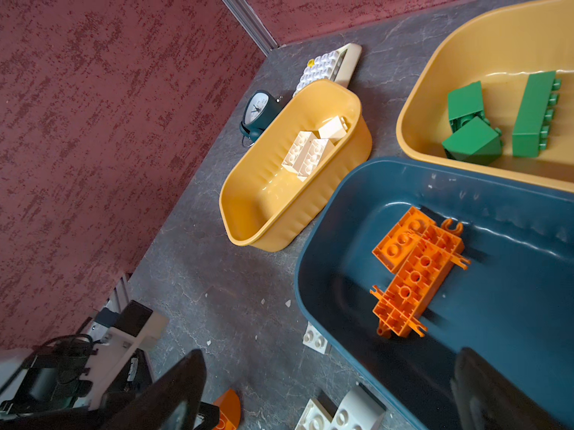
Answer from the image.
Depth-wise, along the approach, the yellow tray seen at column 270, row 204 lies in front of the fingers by 34.0 cm.
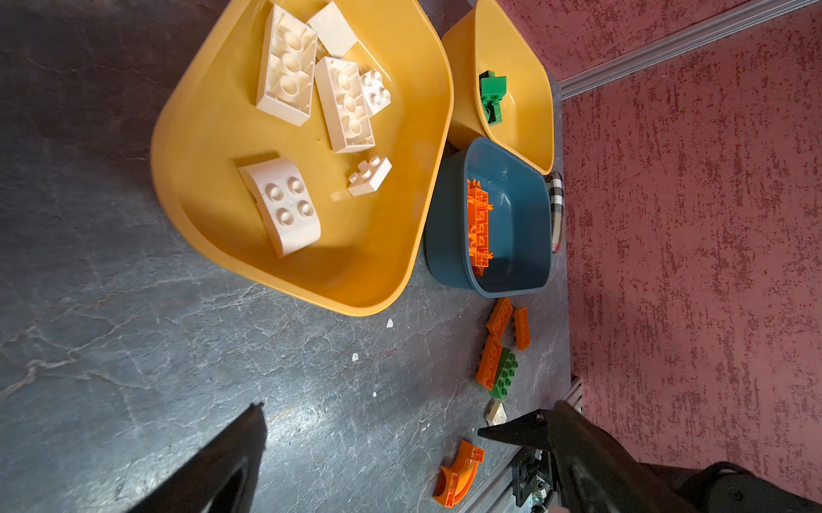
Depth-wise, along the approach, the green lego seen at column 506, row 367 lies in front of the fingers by 25.0 cm.
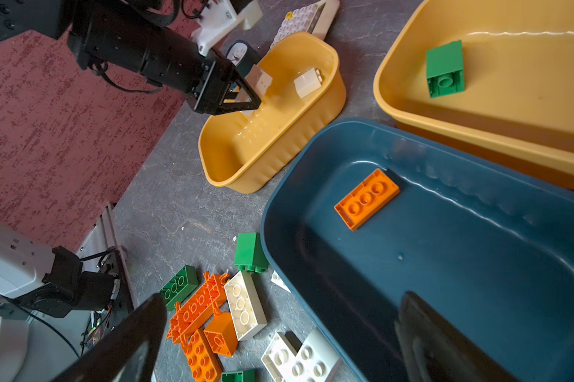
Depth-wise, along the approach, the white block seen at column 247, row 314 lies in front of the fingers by 11.6 cm.
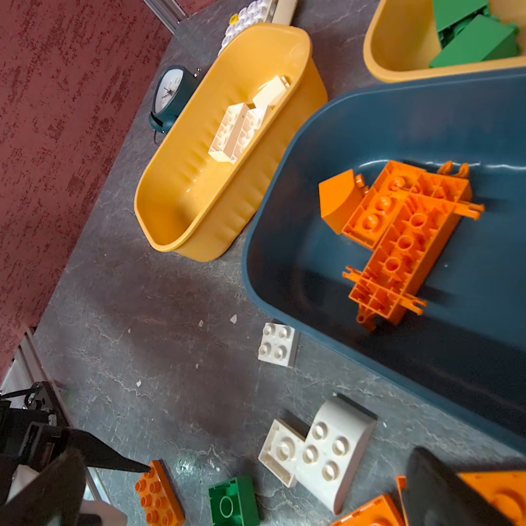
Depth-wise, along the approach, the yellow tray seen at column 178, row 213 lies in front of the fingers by 37.6 cm.
